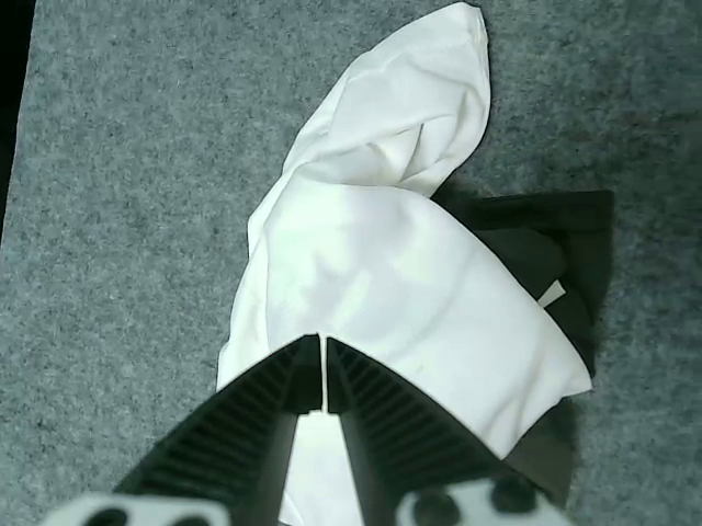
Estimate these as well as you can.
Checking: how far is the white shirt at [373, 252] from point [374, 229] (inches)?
My estimate is 0.4 in.
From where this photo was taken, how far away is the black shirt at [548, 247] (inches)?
Close to 8.8 in.
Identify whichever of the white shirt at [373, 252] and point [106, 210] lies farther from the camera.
I'd go with point [106, 210].
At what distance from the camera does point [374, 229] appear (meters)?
It's roughly 0.219 m from the lens.
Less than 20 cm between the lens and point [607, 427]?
No
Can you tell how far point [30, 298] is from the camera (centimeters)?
I'd say 32.5 cm.
